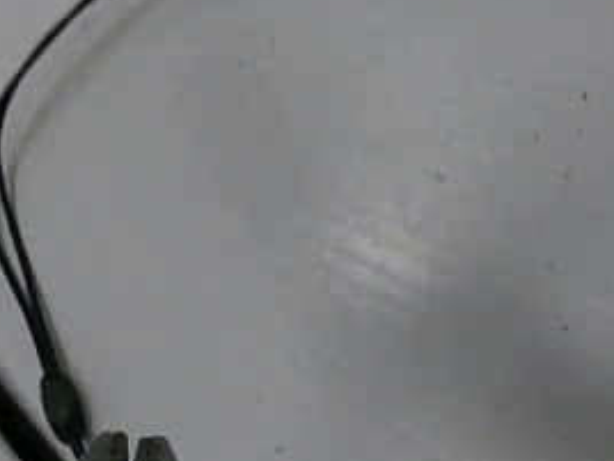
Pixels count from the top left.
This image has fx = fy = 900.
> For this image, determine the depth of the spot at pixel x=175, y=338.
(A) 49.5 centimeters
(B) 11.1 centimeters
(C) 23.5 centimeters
(C)
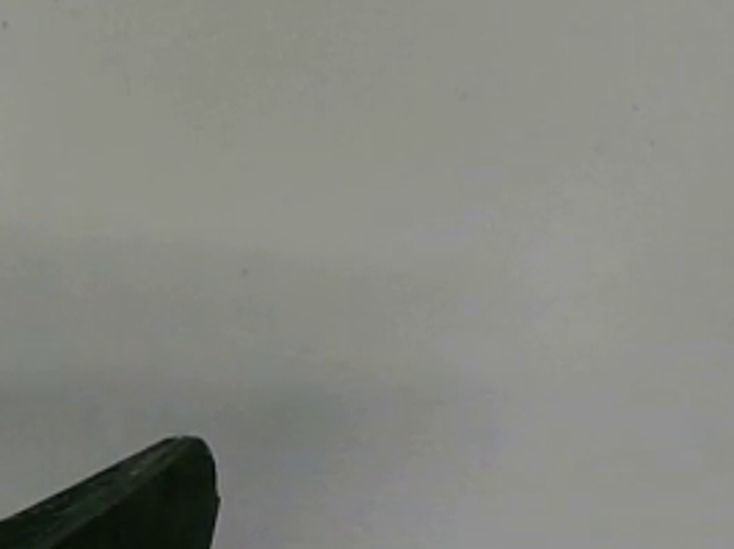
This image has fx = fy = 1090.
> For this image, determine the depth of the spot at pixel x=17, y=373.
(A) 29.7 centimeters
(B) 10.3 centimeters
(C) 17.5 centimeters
(A)
